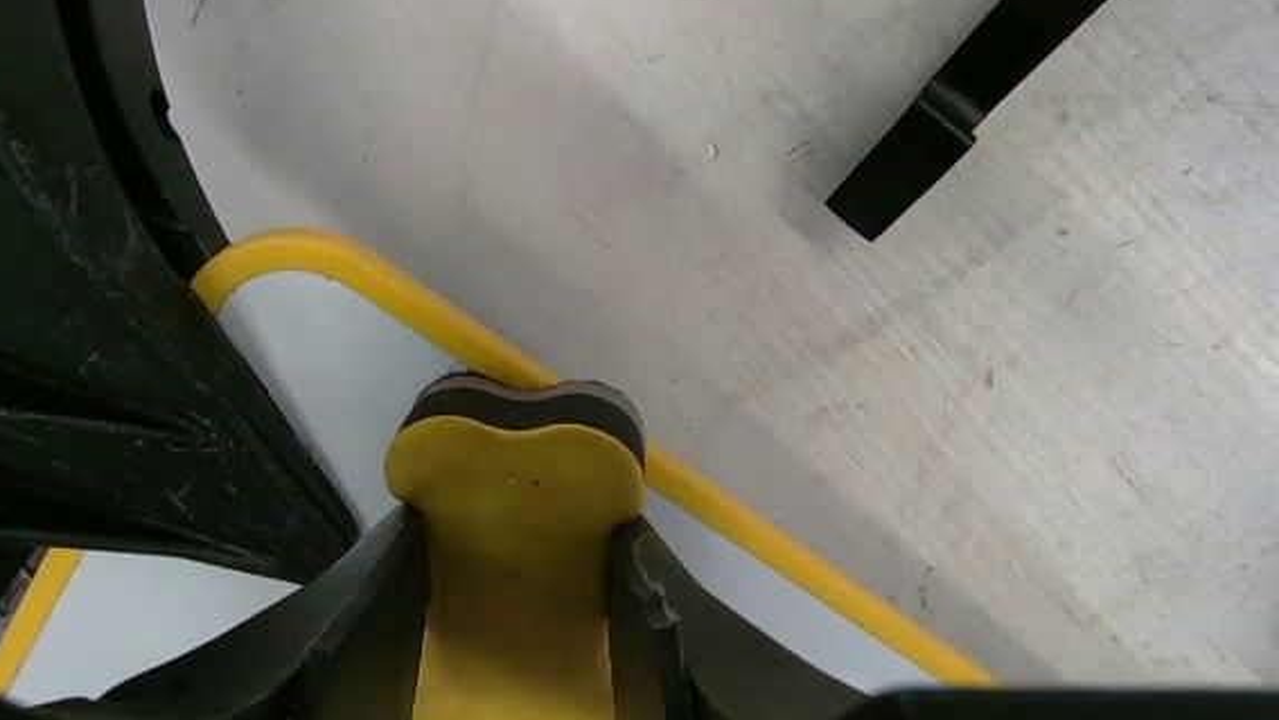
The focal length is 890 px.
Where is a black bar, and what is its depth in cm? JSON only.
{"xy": [986, 55], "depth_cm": 15.9}
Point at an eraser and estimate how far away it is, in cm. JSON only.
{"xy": [513, 495], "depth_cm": 13.6}
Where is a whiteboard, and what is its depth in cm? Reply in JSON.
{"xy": [321, 360], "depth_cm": 14.5}
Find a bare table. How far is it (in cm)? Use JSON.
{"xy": [580, 77], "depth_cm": 21.0}
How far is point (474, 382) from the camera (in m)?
0.14
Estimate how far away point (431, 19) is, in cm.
21.8
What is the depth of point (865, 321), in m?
0.20
